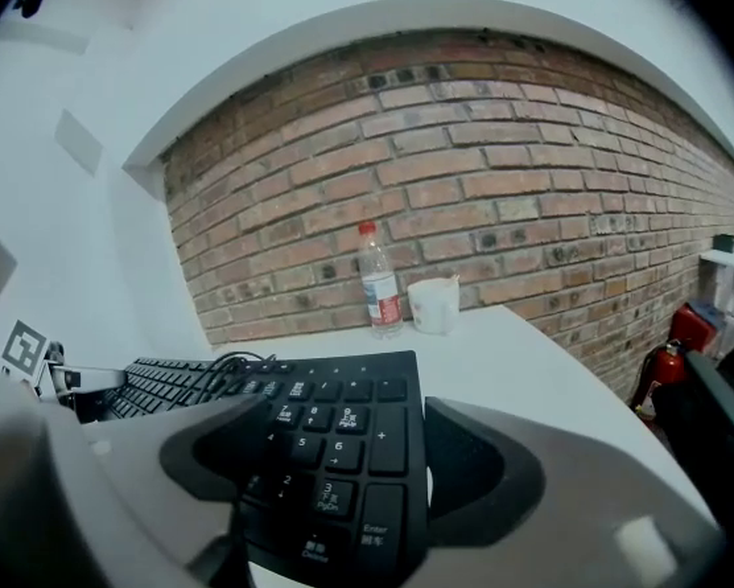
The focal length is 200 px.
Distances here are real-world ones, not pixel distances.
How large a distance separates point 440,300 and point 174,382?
1.196 feet

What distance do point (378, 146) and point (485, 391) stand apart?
0.475 metres

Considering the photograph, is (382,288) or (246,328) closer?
(382,288)

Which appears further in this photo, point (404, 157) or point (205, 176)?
point (205, 176)

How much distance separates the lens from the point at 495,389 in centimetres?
20.3

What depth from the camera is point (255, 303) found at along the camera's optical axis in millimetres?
499

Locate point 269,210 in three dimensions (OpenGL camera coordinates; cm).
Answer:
(-23.2, 20.6, -43.5)

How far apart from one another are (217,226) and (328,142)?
375mm

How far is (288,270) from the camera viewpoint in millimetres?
464

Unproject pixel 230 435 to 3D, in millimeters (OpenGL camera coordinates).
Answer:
(-49, -51, -53)

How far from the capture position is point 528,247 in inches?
15.21

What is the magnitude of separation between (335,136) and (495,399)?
545 millimetres

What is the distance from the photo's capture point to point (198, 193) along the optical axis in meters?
0.446

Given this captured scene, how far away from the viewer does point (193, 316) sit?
0.545 metres

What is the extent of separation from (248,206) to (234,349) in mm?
406

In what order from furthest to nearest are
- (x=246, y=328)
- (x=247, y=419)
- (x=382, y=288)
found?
(x=246, y=328)
(x=382, y=288)
(x=247, y=419)

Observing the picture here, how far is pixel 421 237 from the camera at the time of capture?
414mm

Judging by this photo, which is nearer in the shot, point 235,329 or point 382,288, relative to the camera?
point 382,288

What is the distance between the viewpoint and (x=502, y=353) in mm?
259

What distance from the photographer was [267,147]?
39.8 centimetres

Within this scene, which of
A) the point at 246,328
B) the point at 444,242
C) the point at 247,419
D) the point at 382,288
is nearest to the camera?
the point at 247,419

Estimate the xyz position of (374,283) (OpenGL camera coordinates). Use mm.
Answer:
(13, 19, -365)

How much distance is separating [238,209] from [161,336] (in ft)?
1.536
